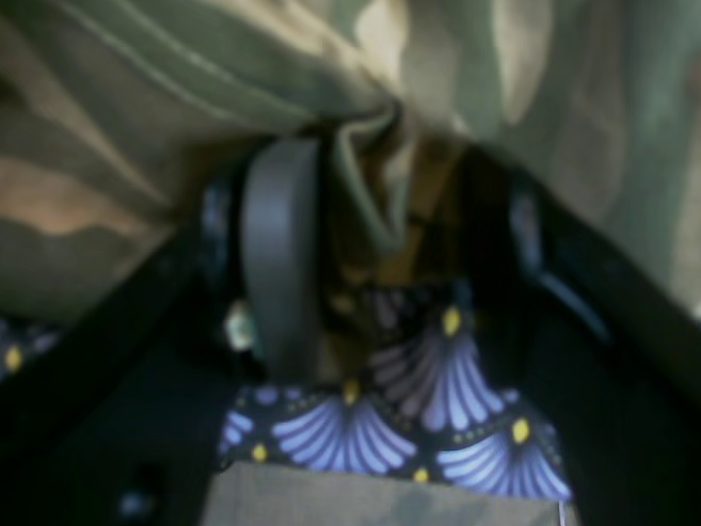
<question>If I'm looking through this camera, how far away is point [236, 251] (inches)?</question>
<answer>About 3 inches</answer>
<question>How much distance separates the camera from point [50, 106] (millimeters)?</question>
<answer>About 99 millimeters</answer>
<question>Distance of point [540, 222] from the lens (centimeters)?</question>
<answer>About 8 centimeters</answer>
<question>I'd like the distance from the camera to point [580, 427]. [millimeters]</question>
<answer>About 76 millimeters</answer>
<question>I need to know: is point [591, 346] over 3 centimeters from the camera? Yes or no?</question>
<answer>Yes</answer>
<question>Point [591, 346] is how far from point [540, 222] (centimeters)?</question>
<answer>About 2 centimeters</answer>
